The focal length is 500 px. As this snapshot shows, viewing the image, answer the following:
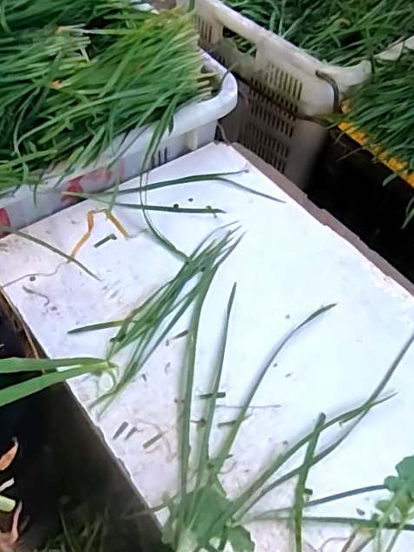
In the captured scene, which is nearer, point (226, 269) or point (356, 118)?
point (226, 269)

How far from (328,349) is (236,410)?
0.403 ft

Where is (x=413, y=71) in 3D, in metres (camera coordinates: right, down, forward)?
(0.341, -0.337, 0.791)

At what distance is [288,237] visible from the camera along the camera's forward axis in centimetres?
63.9

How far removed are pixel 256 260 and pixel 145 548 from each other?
37.7 cm

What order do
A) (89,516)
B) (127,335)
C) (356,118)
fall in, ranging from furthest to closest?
1. (356,118)
2. (89,516)
3. (127,335)

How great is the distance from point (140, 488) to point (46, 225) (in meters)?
0.330

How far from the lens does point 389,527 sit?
45.8 centimetres

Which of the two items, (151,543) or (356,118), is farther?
(356,118)

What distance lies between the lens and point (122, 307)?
572 millimetres

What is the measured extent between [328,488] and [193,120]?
466 millimetres

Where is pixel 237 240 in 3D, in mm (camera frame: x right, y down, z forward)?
(39, -46, 634)

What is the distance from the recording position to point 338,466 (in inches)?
19.08

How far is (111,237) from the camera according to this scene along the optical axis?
622 mm

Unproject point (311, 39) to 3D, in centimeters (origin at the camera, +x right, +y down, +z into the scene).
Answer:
(19.3, -43.7, 89.2)

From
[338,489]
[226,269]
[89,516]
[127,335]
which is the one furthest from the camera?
[89,516]

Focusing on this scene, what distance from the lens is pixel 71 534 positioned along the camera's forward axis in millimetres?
670

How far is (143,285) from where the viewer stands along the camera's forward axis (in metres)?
0.588

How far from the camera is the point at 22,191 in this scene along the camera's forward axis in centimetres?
56.1

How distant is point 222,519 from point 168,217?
353mm

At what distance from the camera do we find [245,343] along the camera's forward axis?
21.73 inches

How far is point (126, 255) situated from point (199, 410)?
0.676 feet

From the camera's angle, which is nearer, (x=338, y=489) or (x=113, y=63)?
(x=338, y=489)
